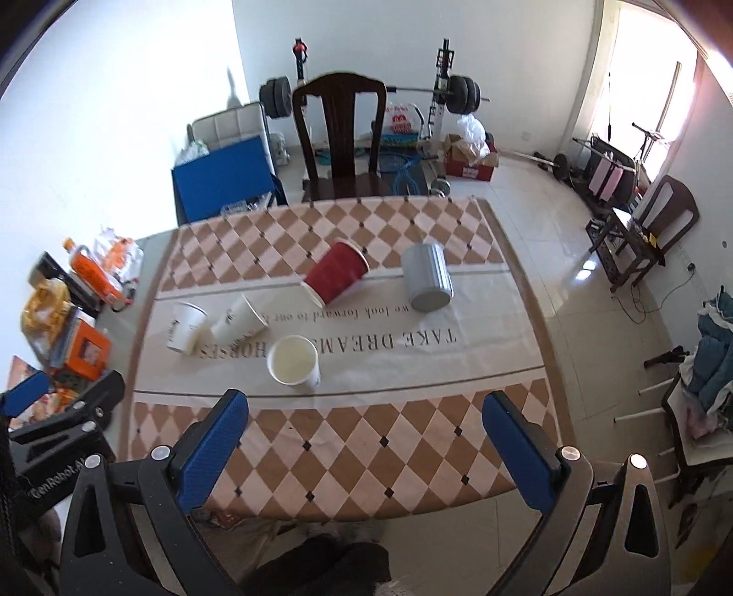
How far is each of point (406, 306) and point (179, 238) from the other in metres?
0.699

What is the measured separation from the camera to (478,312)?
0.566 m

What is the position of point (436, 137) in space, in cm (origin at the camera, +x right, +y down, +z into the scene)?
(60.6, -147.5, 203.0)

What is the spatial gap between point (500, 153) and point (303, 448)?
3.151m

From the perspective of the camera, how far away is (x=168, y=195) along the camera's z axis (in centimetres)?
102.7

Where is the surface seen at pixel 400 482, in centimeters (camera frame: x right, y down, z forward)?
(5.8, 28.4, 40.0)

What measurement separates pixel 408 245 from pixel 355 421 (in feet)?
1.382

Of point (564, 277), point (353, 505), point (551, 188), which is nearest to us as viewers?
point (353, 505)

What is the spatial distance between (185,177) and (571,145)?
11.980 feet

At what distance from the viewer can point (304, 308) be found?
574 mm

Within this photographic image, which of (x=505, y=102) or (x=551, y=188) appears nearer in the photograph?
(x=505, y=102)

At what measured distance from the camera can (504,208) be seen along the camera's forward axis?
6.363 ft

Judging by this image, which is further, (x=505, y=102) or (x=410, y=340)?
(x=505, y=102)

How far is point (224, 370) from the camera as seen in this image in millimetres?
502

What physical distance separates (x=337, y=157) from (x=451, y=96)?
1.181 meters

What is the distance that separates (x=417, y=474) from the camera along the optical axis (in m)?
0.406

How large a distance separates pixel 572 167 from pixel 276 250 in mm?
3528

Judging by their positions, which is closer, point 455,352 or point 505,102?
point 455,352

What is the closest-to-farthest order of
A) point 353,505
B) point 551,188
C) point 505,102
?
1. point 353,505
2. point 505,102
3. point 551,188

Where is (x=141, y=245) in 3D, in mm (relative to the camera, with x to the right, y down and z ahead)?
(-749, -216, 705)

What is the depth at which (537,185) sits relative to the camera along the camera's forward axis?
218.3cm

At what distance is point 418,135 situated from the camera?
1918mm

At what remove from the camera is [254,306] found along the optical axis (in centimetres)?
57.8
